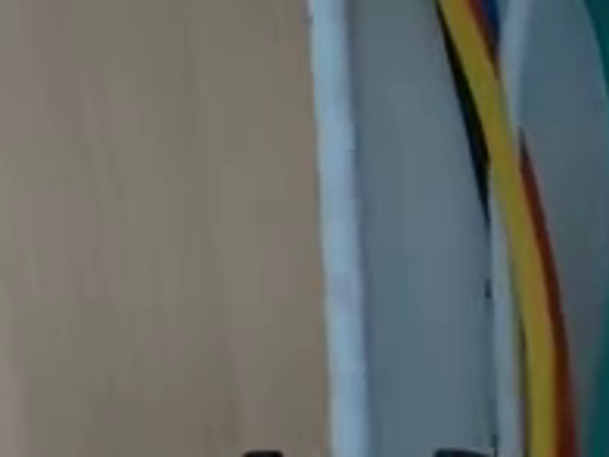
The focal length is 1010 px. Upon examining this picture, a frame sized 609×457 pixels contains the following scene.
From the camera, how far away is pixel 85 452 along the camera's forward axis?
0.208 meters

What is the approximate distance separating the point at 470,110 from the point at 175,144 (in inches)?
2.37

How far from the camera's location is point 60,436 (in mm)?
209

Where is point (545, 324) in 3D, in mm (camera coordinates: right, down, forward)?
(44, 18, 184)

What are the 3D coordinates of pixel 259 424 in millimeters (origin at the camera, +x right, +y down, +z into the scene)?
(-9, 40, 202)

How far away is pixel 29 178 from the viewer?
0.215 metres

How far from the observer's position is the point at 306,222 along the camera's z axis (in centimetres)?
20.4

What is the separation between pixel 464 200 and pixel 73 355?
87 millimetres

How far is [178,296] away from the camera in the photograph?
207 mm

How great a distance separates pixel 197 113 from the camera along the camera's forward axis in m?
0.210

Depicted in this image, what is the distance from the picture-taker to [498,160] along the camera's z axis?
0.190m

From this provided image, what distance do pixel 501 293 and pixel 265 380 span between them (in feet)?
0.164

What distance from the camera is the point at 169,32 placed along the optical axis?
0.696ft

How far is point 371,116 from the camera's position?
203 millimetres

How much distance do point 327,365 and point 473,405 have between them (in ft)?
0.098

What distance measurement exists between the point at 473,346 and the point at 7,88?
11.2 centimetres

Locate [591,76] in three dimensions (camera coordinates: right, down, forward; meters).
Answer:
(0.054, -0.028, 0.195)
